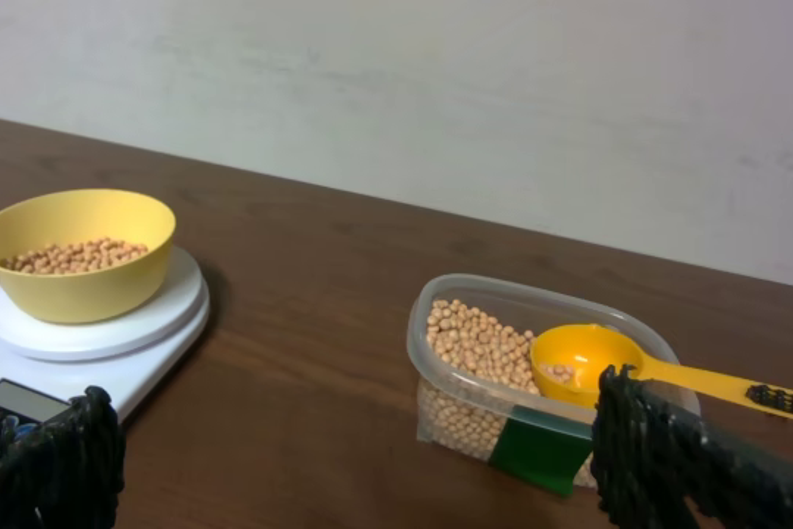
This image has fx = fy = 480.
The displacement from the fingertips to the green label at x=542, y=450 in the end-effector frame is 109 millimeters right, 134 millimeters down and 126 millimeters forward.
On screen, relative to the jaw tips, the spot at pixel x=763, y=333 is higher.
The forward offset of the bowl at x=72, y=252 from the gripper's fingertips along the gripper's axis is 237 millimeters.
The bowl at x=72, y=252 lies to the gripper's left.
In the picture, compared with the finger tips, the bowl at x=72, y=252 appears higher.
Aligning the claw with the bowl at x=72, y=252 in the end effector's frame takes 196 millimeters left and 63 millimeters down.
